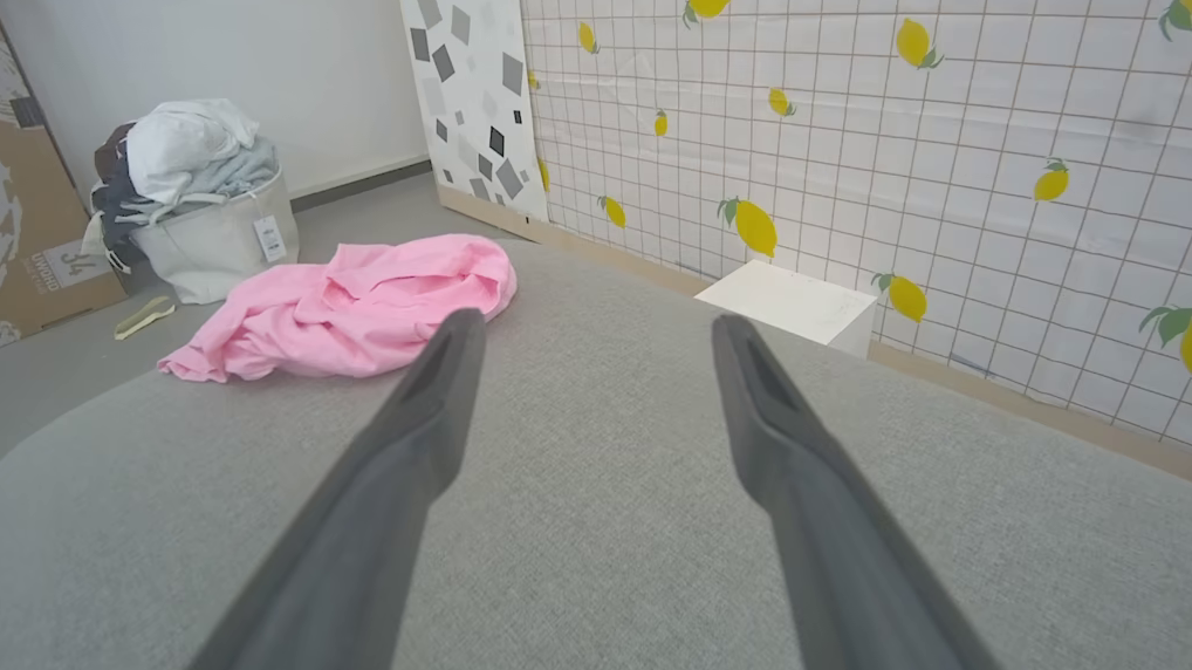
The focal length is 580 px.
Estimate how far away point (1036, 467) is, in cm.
30.0
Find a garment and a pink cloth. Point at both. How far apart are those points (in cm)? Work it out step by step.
Garment: at (190, 134), depth ≈ 127.1 cm
Pink cloth: at (336, 319), depth ≈ 40.9 cm
Offset across the image ≈ 77.9 cm
Depth offset = 127.1 − 40.9 = 86.2 cm
Straight-line distance = √(offset across the image² + depth offset²) = √(77.9² + 86.2²) = 116.2 cm
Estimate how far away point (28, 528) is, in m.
0.332
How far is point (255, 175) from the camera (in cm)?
142.0
